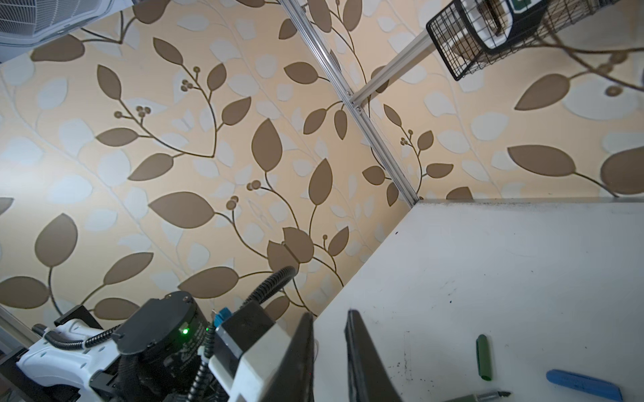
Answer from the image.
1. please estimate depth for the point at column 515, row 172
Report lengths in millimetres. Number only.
533
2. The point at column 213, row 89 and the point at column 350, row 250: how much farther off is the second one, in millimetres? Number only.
153
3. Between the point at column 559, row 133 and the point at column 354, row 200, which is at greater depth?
point at column 354, row 200
